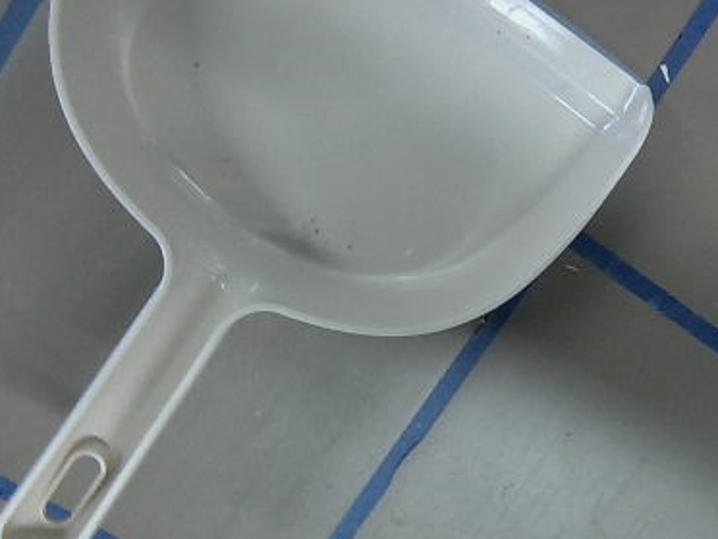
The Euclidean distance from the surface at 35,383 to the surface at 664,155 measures 0.301 metres.
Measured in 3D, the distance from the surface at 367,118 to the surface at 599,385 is 0.165 metres.
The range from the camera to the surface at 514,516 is 0.430 metres.
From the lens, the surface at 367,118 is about 0.396 metres away.
